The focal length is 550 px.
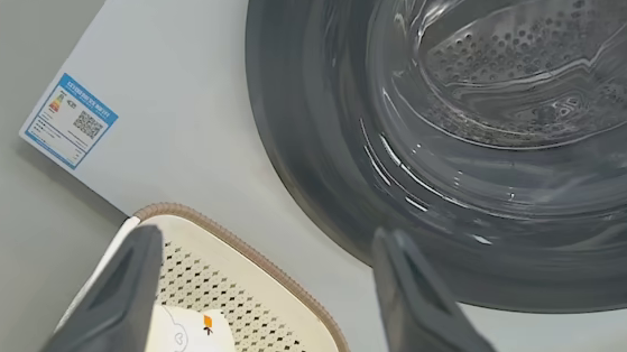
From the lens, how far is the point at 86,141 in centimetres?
55.0

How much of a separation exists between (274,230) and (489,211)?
0.21 metres

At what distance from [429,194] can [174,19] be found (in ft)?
0.91

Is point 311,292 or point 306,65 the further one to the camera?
point 311,292

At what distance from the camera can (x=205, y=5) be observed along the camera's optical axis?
442 mm

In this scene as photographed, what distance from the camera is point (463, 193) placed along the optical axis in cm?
53.7

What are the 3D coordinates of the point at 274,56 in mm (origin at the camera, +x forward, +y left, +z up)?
(433, 32, 94)

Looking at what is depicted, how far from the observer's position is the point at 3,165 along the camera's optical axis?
1.836 feet

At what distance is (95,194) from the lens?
62.4cm

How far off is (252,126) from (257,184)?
70 millimetres

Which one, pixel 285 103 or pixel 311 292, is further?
pixel 311 292

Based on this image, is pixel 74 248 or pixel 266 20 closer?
pixel 266 20

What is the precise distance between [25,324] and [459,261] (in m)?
0.41

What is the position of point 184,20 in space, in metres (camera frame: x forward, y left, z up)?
(0.453, 0.109, 0.130)

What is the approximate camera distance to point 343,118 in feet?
1.56

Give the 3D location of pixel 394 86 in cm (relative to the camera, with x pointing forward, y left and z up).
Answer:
(49.4, -7.0, 7.9)

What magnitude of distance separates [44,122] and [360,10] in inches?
13.45

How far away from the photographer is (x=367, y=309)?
638 millimetres

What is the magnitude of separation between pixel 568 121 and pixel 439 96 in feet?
0.37

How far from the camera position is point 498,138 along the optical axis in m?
0.52

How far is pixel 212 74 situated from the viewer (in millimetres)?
479
